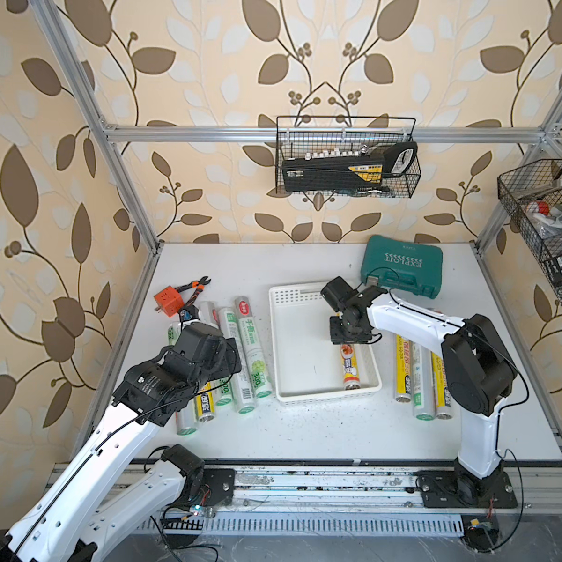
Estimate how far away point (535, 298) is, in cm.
101.0
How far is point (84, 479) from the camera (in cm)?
41.4
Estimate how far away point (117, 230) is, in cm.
106.0
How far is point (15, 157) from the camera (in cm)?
67.6
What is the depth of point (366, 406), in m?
0.871
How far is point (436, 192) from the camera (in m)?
1.096
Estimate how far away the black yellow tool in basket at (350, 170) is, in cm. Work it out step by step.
Actual span ≈ 9.3 cm
Edge pixels: (347, 151), (352, 189)
Span in the image = √((352 - 347)² + (189 - 151)²) = 38 px
Focal length ≈ 340 px
Distance from the camera = focal length · actual span / span in the image = 340 · 9.3 / 38 = 83.2 cm
